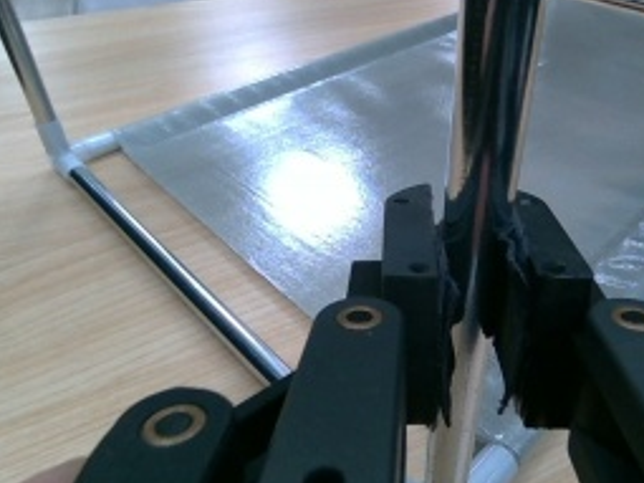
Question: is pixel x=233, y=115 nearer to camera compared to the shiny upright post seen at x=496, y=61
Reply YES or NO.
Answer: NO

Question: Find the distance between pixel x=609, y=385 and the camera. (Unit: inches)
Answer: Depth: 2.5 in.

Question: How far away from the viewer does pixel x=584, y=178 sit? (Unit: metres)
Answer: About 0.265 m from the camera.

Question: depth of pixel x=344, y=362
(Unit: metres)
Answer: About 0.066 m.

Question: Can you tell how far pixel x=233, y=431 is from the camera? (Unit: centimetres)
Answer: Looks like 6.4 cm.

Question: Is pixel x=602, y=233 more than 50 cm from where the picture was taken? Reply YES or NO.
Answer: NO

